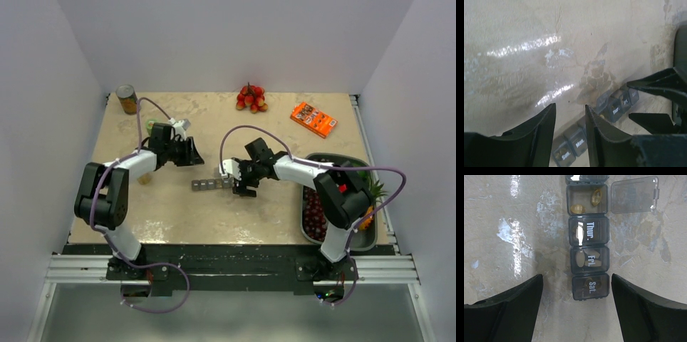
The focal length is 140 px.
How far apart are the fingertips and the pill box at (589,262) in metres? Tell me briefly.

0.024 m away.

